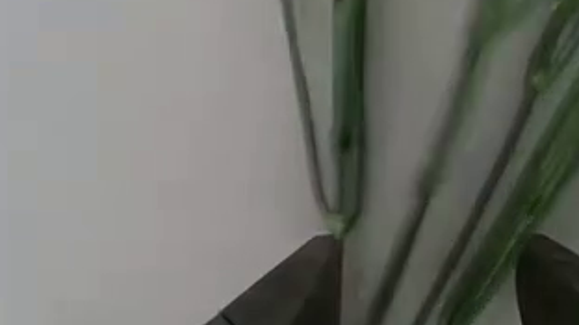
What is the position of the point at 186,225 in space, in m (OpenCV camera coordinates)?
(-0.020, 0.012, 0.122)

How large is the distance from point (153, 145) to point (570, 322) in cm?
8.3

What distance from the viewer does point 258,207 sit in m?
0.117

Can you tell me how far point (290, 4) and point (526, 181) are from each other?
0.054 metres

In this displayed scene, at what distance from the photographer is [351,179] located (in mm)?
111

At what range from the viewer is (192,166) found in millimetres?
121

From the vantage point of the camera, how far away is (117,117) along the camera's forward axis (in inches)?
4.95

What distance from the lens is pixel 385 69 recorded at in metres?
0.108

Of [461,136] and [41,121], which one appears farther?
[41,121]

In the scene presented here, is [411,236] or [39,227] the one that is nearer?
[411,236]

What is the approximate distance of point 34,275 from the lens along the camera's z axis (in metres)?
0.133

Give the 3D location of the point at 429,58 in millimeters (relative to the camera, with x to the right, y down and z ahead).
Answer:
(25, -19, 105)

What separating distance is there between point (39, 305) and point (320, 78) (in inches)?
2.99

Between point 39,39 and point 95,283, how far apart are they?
5.1 centimetres

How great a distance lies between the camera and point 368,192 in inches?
4.33

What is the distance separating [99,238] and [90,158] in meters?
0.016

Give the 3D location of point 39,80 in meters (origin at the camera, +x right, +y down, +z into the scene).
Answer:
(-0.051, -0.017, 0.131)

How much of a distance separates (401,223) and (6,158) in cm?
8.4

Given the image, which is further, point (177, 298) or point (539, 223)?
point (177, 298)

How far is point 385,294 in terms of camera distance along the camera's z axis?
110mm

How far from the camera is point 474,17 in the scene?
0.333 ft
